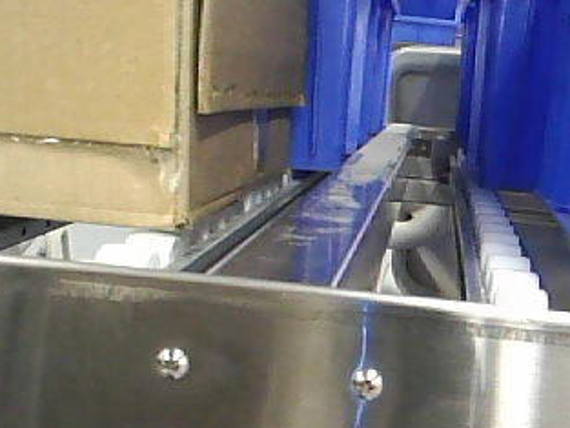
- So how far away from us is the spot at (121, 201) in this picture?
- 0.434 meters
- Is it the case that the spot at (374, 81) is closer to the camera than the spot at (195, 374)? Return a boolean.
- false
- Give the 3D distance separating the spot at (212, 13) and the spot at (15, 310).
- 0.201 meters
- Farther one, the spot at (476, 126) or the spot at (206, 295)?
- the spot at (476, 126)
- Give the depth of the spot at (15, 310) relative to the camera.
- 0.280 meters
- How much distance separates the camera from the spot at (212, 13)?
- 0.433 meters
